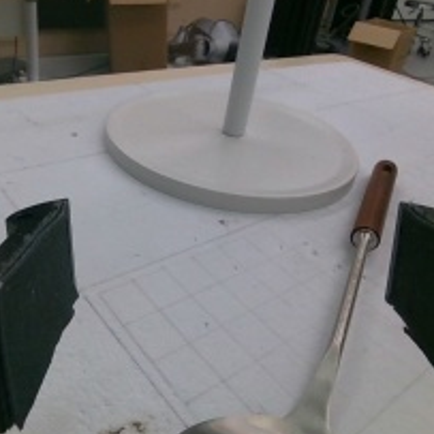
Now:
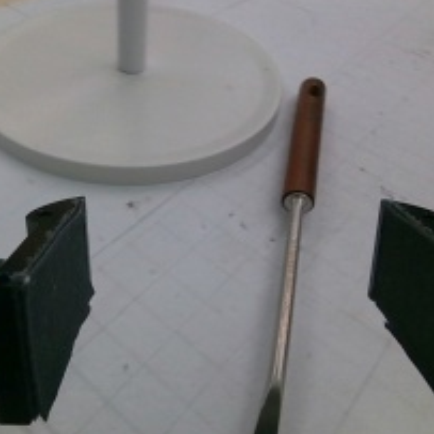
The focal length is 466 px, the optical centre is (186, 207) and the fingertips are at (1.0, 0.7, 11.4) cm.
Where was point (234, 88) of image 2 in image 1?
[316, 158]
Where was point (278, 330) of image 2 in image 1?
[338, 324]
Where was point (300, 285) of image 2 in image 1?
[360, 300]
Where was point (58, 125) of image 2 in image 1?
[171, 158]
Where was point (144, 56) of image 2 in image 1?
[245, 127]
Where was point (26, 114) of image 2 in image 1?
[147, 148]
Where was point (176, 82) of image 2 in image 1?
[268, 147]
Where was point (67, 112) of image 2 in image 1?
[179, 152]
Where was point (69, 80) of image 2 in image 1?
[182, 133]
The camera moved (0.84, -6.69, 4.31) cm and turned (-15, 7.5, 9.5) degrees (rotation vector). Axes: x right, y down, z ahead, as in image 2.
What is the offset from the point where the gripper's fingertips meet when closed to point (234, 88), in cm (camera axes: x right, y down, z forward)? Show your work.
In image 1: (316, 158)
Lens distortion: small
Without the rotation = (316, 158) rotated by (15, -7.5, -9.5) degrees = (238, 14)
Shift in y = 14 - 88 = -74 px
Pixels from centre = 14 - 207 = -193 px
Depth = (focal length * move down - pixels from centre * move ahead) / shift = (466 * (-6.69) - (-193) * 4.31) / (-74) = (-3117.54 - (-831.83)) / (-74) = -2285.71 / (-74) = 30.9 cm
Right of the camera = (x - centre x) * depth / focal length = (234 - 186) * 30.9 / 466 = 3.2 cm
Down from the camera = (y - centre y) * depth / focal length = (88 - 207) * 30.9 / 466 = -7.9 cm
From the fingertips = (right, down, depth) - fingertips = (3.2, -7.9, 30.9) - (1.0, 0.7, 11.4) = (2.2, -8.6, 19.5) cm
Between the fingers? no
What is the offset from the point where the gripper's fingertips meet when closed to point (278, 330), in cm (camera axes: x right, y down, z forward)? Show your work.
In image 1: (338, 324)
Lens distortion: small
Without the rotation = (338, 324) rotated by (15, -7.5, -9.5) degrees = (276, 178)
Shift in y = 178 - 330 = -152 px
Pixels from centre = 178 - 207 = -29 px
Depth = (focal length * move down - pixels from centre * move ahead) / shift = (466 * (-6.69) - (-29) * 4.31) / (-152) = (-3117.54 - (-124.99)) / (-152) = -2992.55 / (-152) = 19.7 cm
Right of the camera = (x - centre x) * depth / focal length = (278 - 186) * 19.7 / 466 = 3.9 cm
Down from the camera = (y - centre y) * depth / focal length = (330 - 207) * 19.7 / 466 = 5.2 cm
From the fingertips = (right, down, depth) - fingertips = (3.9, 5.2, 19.7) - (1.0, 0.7, 11.4) = (2.9, 4.5, 8.3) cm
Between the fingers? no
